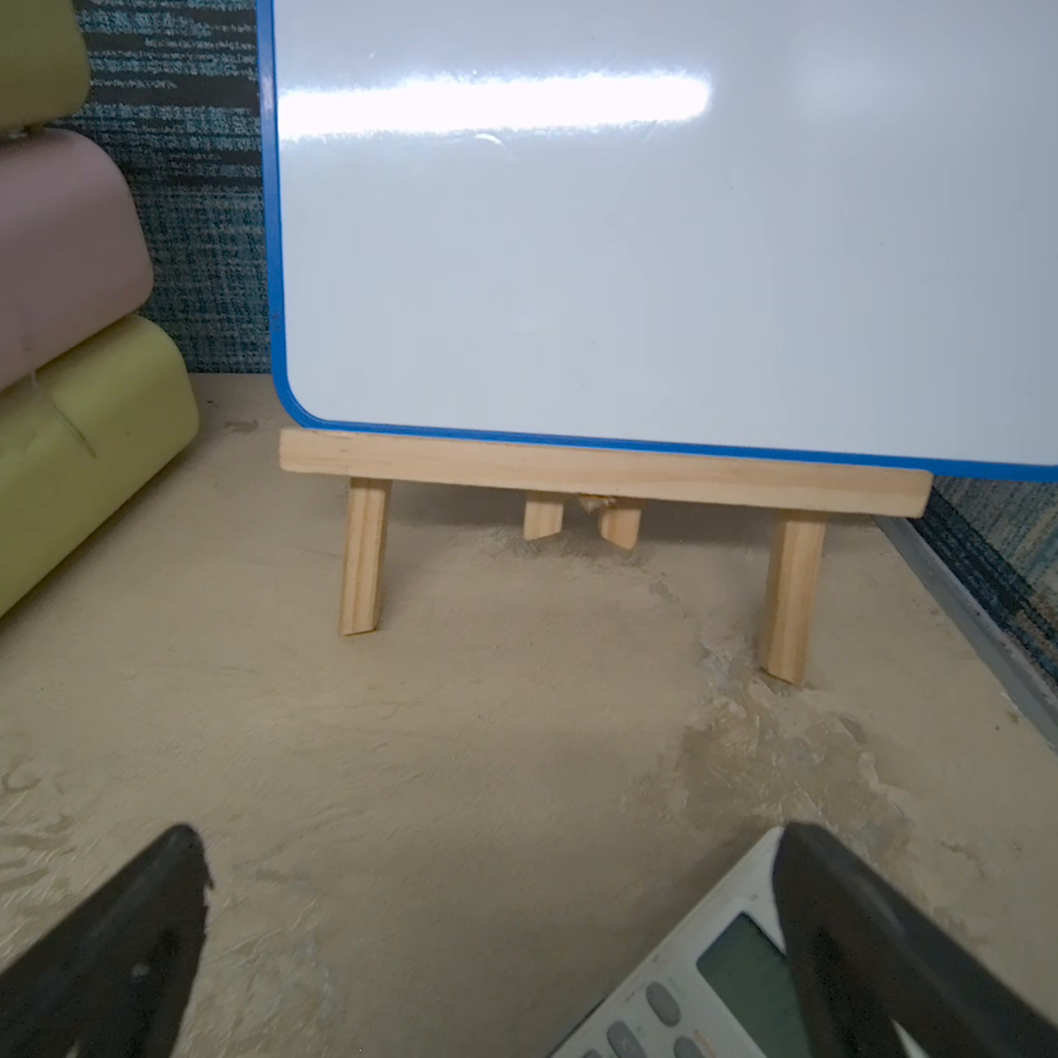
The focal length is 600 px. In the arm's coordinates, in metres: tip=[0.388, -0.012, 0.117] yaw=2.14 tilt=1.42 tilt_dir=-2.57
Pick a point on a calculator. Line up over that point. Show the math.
Calculator: pixel (692, 990)
Where the gripper would land: below the picture
Error right in the picture ≈ 0.055 m
Error up in the picture ≈ 0.016 m
Picture right, in the arm's axes = (cos(yaw), sin(yaw)) = (cos(2.14), sin(2.14)) = (-0.539, 0.842)
Picture up, in the arm's axes = (-sin(yaw), cos(yaw)) = (-0.842, -0.539)
Move = error right × picture right + error up × picture up = 0.055 × (-0.539, 0.842) + 0.016 × (-0.842, -0.539) = (-0.043, 0.038) m
Target = tip + move = (0.388, -0.012) + (-0.043, 0.038) = (0.345, 0.026) m
Length of the move = √((-0.043)² + 0.038²) = 0.057 m
Lined up before moving (within 0.02 m)? 0.057 ≥ 0.02, so no
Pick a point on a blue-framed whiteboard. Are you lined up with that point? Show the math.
Blue-framed whiteboard: pixel (712, 230)
Where the gripper would land: below the picture
Error right in the picture ≈ 0.068 m
Error up in the picture ≈ 0.168 m
Picture right, in the arm's axes = (cos(yaw), sin(yaw)) = (cos(2.14), sin(2.14)) = (-0.539, 0.842)
Picture up, in the arm's axes = (-sin(yaw), cos(yaw)) = (-0.842, -0.539)
Move = error right × picture right + error up × picture up = 0.068 × (-0.539, 0.842) + 0.168 × (-0.842, -0.539) = (-0.178, -0.033) m
Target = tip + move = (0.388, -0.012) + (-0.178, -0.033) = (0.210, -0.045) m
Length of the move = √((-0.178)² + (-0.033)²) = 0.181 m
Lined up (within 0.02 m)? 0.181 ≥ 0.02, so no
